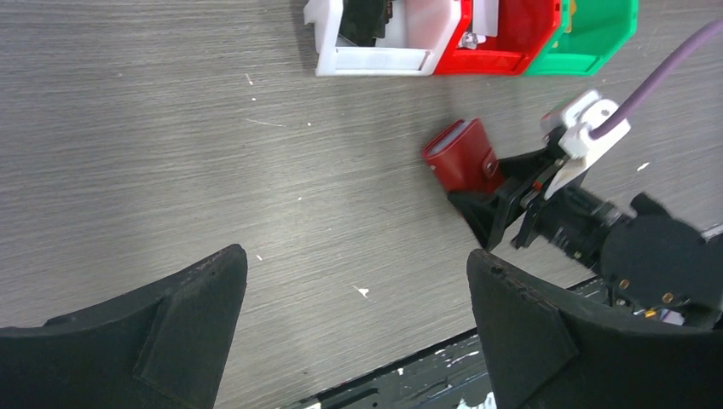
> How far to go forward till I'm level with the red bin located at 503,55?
around 284 millimeters
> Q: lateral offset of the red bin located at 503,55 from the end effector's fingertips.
right by 151 millimeters
